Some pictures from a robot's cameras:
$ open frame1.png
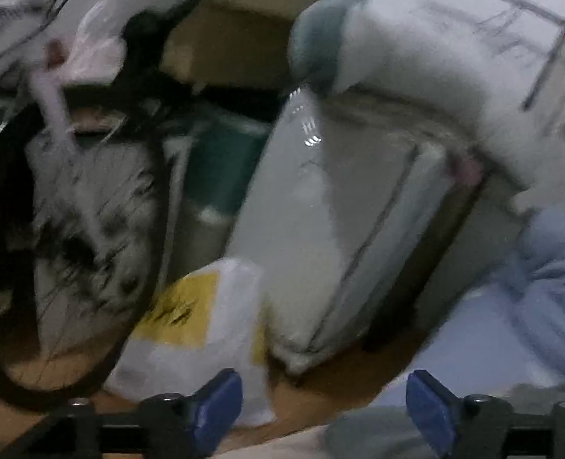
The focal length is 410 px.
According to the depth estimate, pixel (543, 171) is 1.136m from the camera.
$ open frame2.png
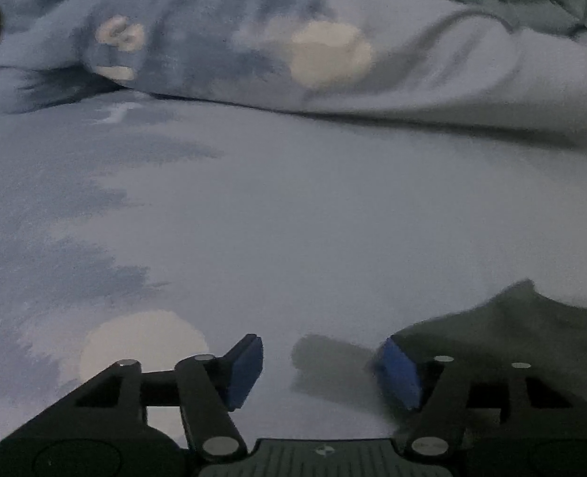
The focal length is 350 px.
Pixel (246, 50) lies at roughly 0.317m from the camera.
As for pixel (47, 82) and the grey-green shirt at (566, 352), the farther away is pixel (47, 82).
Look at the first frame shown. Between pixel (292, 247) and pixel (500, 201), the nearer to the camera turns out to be pixel (292, 247).
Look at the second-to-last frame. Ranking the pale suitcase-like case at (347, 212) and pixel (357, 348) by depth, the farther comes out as pixel (357, 348).
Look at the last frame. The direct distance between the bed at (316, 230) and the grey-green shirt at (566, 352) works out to 0.194m.
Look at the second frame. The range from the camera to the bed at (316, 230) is 0.242m.
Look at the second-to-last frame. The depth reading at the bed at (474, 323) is 0.789m.
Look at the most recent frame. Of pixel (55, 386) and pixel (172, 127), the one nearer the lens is pixel (55, 386).
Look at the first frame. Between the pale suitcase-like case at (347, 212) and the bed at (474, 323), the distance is 0.358m.
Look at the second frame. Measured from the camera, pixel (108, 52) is 0.324m away.
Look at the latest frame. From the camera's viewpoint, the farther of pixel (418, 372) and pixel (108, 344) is pixel (108, 344).
